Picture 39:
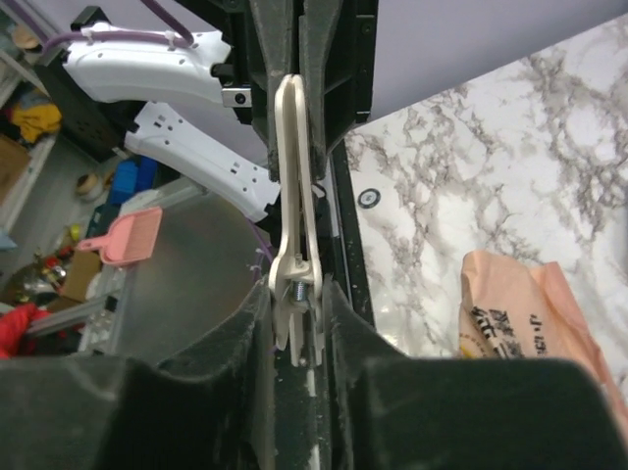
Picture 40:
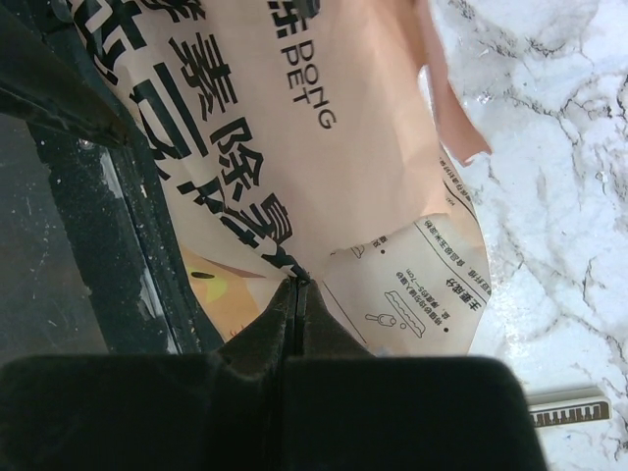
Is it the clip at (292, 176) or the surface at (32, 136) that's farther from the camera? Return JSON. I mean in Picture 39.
{"result": "surface at (32, 136)"}
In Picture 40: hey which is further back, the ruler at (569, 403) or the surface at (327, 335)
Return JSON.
{"result": "ruler at (569, 403)"}
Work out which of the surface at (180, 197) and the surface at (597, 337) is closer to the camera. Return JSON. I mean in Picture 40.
{"result": "surface at (180, 197)"}
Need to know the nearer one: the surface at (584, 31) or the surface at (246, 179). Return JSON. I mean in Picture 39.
{"result": "surface at (246, 179)"}
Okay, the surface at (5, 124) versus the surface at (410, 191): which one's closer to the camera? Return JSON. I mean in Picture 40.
{"result": "surface at (410, 191)"}
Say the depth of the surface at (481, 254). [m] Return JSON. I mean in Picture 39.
{"result_m": 0.324}
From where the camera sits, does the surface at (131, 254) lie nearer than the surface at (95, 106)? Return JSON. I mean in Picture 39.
{"result": false}
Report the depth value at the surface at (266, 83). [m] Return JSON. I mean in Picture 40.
{"result_m": 0.131}
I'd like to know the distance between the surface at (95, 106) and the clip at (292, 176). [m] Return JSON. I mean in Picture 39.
{"result_m": 0.372}
